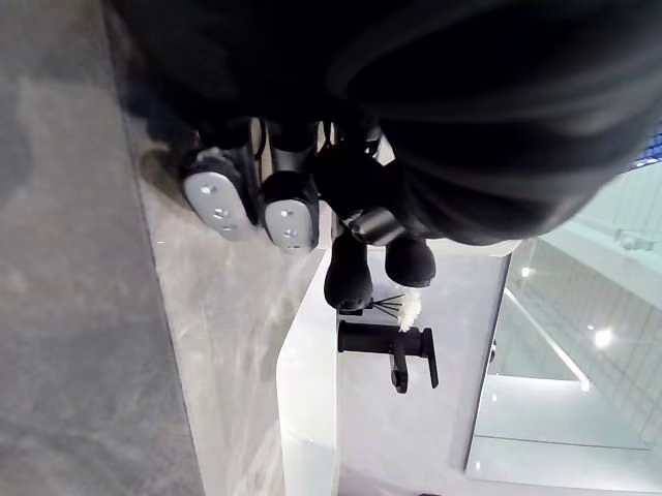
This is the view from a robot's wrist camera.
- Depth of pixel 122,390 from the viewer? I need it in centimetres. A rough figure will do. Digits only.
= 8
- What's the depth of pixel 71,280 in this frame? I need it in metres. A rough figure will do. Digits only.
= 0.07
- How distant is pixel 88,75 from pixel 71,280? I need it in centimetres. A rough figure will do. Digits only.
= 4
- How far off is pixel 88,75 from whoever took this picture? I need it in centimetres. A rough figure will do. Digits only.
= 6
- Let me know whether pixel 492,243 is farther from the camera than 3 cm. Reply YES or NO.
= YES
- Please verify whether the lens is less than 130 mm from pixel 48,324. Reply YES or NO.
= YES
